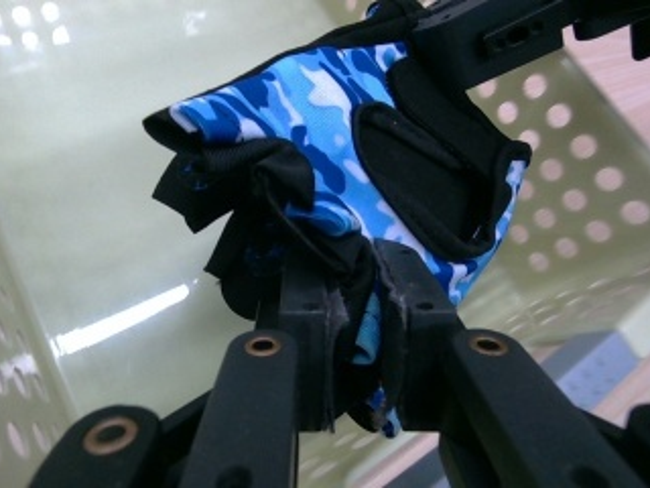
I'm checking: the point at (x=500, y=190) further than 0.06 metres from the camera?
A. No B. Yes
B.
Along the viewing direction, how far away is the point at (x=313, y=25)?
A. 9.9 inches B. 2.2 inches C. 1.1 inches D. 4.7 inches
A.
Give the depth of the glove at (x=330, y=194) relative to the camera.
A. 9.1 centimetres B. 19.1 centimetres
A.
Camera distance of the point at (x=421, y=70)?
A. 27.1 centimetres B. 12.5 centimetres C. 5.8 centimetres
B.
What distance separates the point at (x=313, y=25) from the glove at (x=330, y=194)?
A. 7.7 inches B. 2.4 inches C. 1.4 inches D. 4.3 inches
A.
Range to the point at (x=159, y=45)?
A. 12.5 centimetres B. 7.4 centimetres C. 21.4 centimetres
C.
